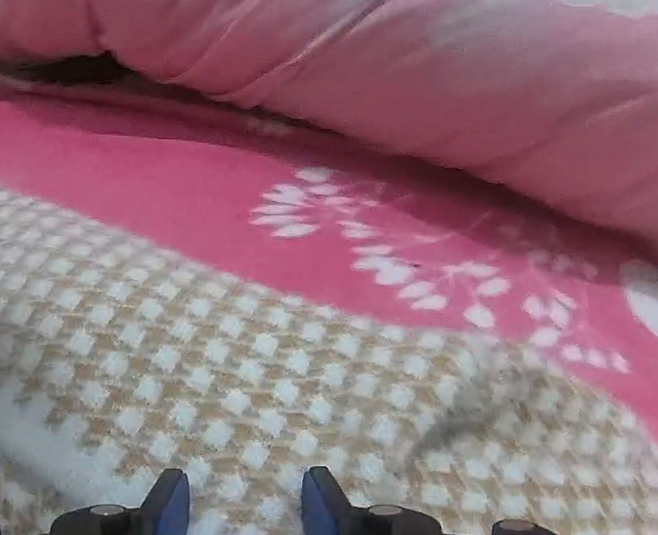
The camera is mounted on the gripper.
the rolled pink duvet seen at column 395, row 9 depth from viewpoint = 277 mm
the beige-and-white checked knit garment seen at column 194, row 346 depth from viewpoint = 175 mm
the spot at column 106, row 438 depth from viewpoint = 148 mm
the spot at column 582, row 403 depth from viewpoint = 189 mm
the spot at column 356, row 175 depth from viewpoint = 328 mm
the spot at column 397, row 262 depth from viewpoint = 270 mm
